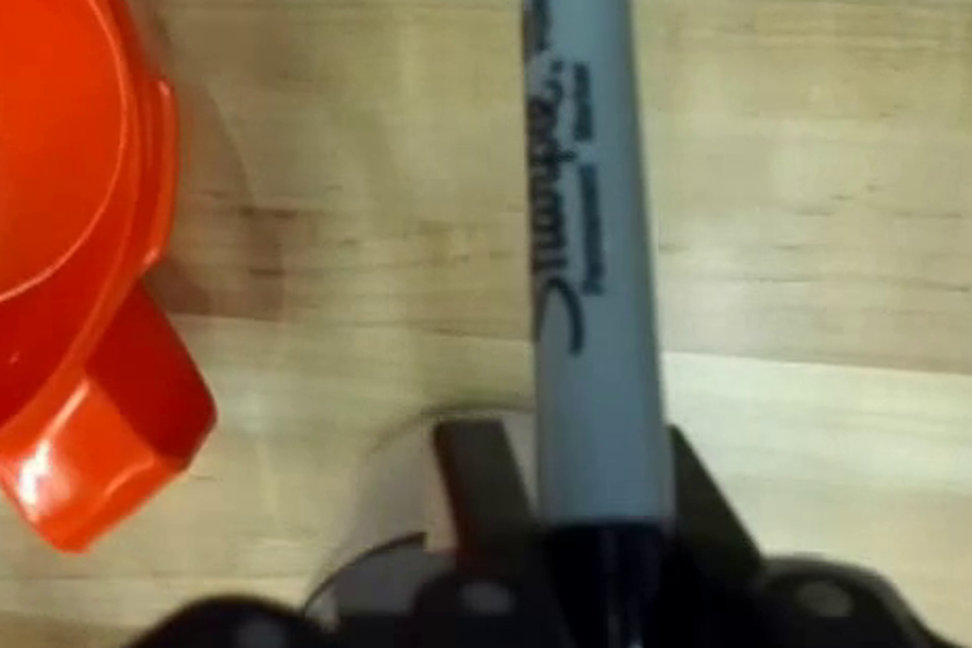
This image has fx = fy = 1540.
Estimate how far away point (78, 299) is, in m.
0.303
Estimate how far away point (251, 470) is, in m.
0.365
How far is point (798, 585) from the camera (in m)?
0.128
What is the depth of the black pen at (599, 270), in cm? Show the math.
True span ≈ 1.3 cm
Edges: (532, 276), (651, 267)
Span in pixels = √((651 − 532)² + (276 − 267)²) = 119 px
Depth = focal length × true span / span in pixels = 1540 × 1.3 / 119 = 16.8 cm
